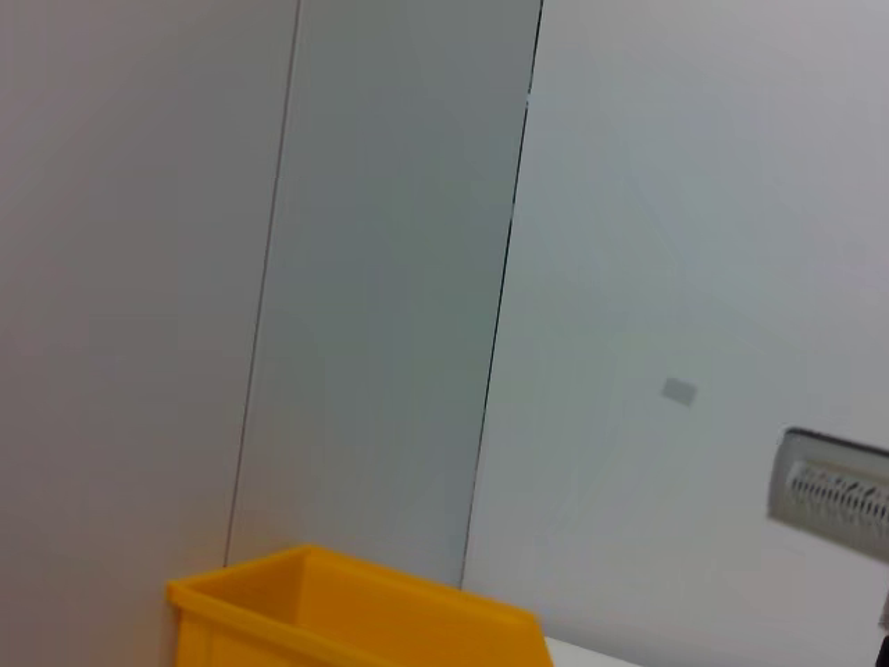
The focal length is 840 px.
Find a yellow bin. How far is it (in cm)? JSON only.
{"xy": [307, 605], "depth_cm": 62.0}
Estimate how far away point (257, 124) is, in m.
0.528
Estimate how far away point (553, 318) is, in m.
0.921
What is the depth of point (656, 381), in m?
0.874
